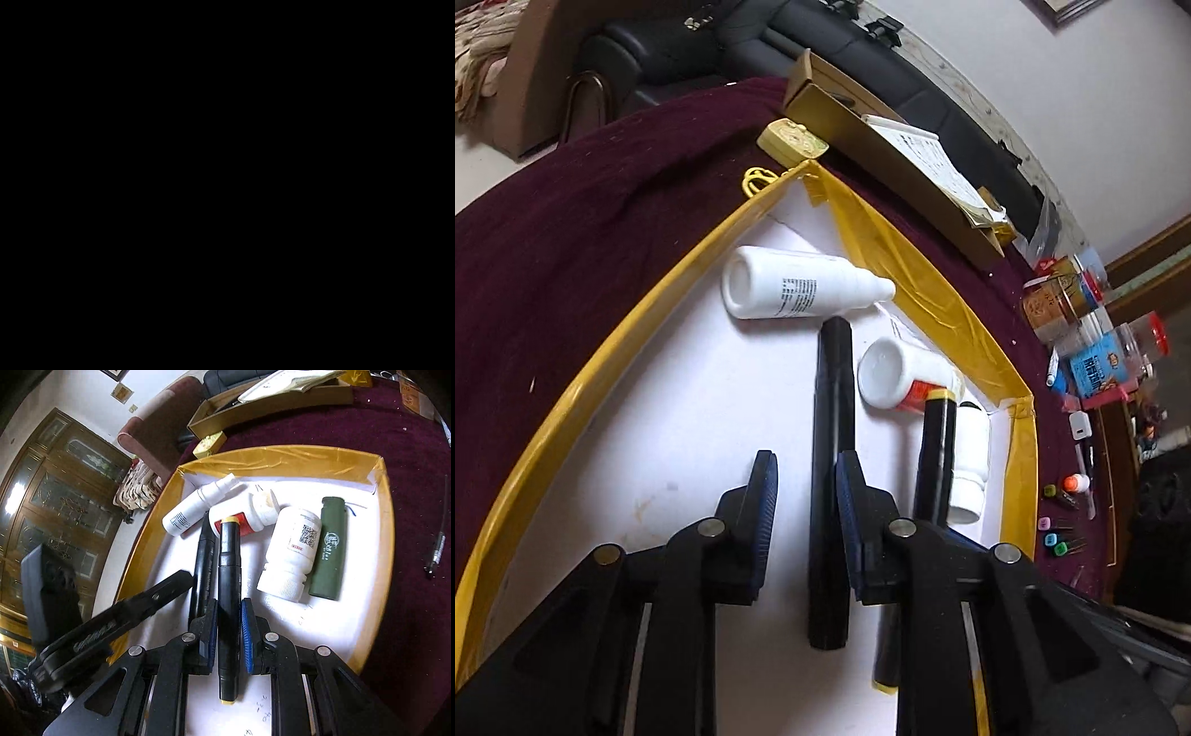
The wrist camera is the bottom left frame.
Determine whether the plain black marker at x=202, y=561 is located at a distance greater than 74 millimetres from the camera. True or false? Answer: true
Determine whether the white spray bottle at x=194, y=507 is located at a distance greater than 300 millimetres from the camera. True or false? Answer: false
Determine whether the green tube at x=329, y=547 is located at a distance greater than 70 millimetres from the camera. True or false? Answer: true
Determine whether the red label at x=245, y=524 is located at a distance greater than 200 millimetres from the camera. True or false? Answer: false
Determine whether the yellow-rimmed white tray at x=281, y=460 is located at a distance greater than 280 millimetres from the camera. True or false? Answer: false
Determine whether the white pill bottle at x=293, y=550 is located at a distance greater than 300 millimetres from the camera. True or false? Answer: false
